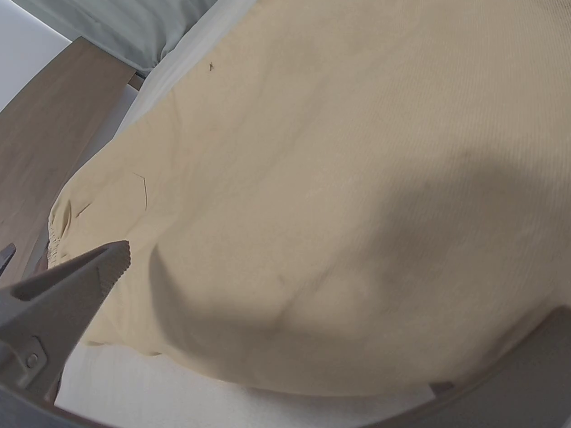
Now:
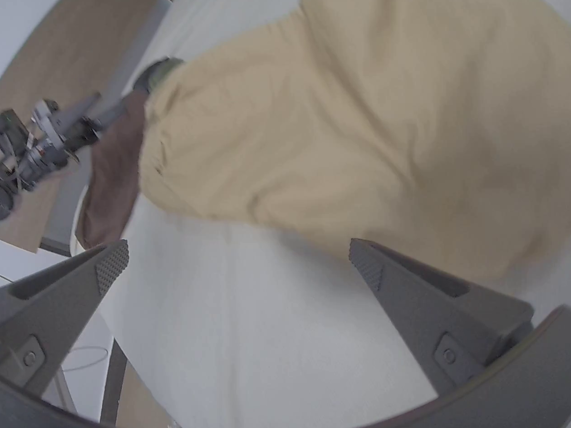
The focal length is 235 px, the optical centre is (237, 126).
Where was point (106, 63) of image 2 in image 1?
[64, 167]
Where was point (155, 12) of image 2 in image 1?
[120, 106]
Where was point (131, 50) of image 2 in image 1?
[93, 150]
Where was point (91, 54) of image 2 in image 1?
[46, 156]
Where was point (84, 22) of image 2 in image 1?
[41, 121]
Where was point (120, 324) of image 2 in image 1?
out of view
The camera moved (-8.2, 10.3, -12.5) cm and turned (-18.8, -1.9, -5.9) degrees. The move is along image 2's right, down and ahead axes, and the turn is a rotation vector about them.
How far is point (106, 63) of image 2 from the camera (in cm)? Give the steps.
In image 1: (64, 167)
Lens distortion: too large to triangulate
Estimated depth ≈ 95.0 cm
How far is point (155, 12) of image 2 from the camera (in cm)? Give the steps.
In image 1: (120, 106)
Lens distortion: too large to triangulate
Estimated depth ≈ 117.6 cm
